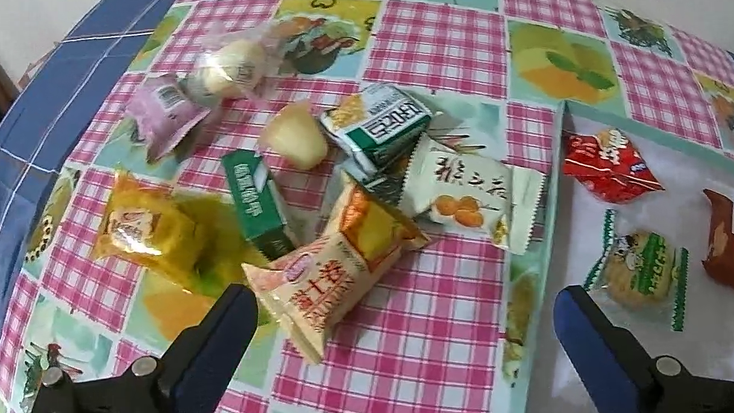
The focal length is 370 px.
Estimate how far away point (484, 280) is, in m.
0.22
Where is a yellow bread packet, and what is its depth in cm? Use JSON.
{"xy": [309, 288], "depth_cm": 17.6}
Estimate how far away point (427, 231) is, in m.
0.24
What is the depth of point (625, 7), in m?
0.39
